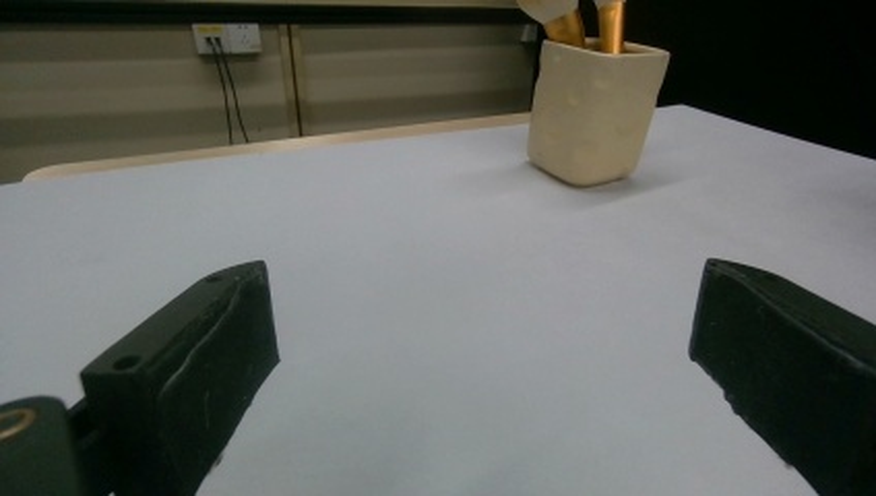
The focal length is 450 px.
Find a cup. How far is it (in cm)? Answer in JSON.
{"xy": [598, 87], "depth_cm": 33.7}
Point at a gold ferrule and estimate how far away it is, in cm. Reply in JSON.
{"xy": [616, 32], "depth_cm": 34.4}
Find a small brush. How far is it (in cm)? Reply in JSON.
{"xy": [565, 21], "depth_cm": 35.3}
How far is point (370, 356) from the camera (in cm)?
21.1
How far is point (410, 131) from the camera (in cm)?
55.2
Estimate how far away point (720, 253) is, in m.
0.307
